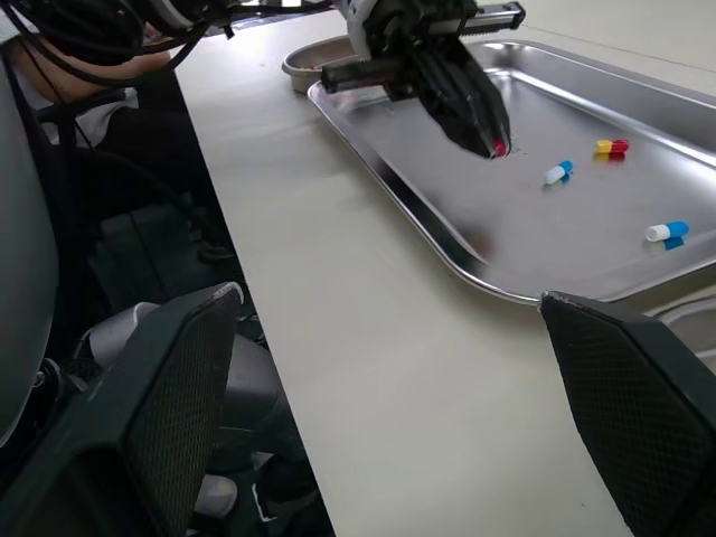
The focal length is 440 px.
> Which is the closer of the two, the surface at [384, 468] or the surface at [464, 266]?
The surface at [384, 468]
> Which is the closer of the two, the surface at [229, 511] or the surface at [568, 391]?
The surface at [568, 391]
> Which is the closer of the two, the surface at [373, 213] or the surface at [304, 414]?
The surface at [304, 414]
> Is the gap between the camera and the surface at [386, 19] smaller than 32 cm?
Yes
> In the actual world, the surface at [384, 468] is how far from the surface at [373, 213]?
Roughly 15.1 cm
